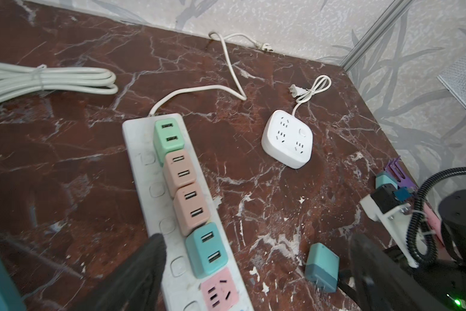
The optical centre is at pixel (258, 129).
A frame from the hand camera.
Where does the teal adapter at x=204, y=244 lie, in centimeters, relative to the point between the gripper's closed fingertips? Use camera axes x right, y up, z backward.
(-5.2, -5.3, -10.2)

the fingertips are the origin. camera axes are x right, y up, z backward. where is the teal plug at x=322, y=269, in centimeters?
(9.1, -13.2, -19.1)

